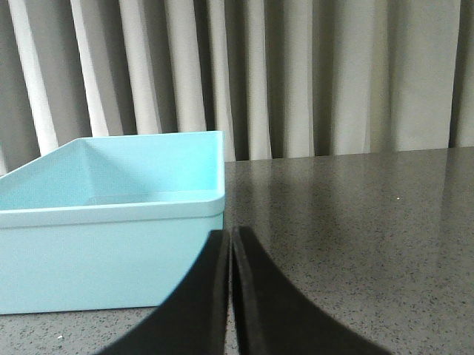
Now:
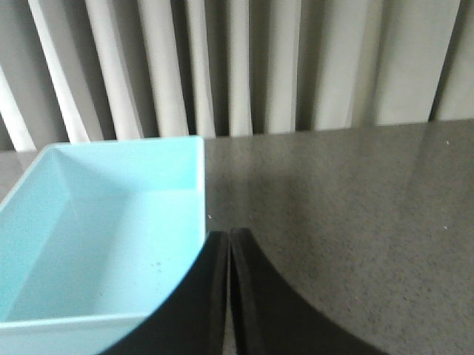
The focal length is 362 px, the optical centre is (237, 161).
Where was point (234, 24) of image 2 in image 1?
[253, 50]
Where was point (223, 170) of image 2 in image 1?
[242, 180]
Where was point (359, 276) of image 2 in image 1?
[389, 243]
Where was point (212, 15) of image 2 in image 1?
[234, 45]
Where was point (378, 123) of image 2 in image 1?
[398, 149]
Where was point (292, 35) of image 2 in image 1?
[307, 59]
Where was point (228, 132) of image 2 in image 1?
[248, 157]
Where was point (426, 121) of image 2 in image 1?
[446, 147]
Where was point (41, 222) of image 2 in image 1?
[60, 200]
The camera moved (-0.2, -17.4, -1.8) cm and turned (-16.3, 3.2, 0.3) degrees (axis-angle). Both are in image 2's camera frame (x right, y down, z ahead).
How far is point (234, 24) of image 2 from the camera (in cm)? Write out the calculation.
In image 1: (253, 50)
Lens distortion: small
Without the rotation = (253, 50) rotated by (16.3, -3.2, -0.3) degrees = (233, -77)
Parallax in y = -77 − 24 = -101 px
Pixels from centre = -77 − 161 = -238 px
Depth = (focal length × move down − pixels from centre × move ahead) ÷ parallax = (362 × (-17.4) − (-238) × (-1.8)) ÷ (-101) = (-6298.8 − 428.4) ÷ (-101) = -6727.2 ÷ (-101) = 66.6 cm
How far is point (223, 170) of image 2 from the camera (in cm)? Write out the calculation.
In image 1: (242, 180)
Lens distortion: small
Without the rotation = (242, 180) rotated by (16.3, -3.2, -0.3) degrees = (221, 75)
Parallax in y = 75 − 170 = -95 px
Pixels from centre = 75 − 161 = -86 px
Depth = (focal length × move down − pixels from centre × move ahead) ÷ parallax = (362 × (-17.4) − (-86) × (-1.8)) ÷ (-95) = (-6298.8 − 154.8) ÷ (-95) = -6453.6 ÷ (-95) = 67.9 cm
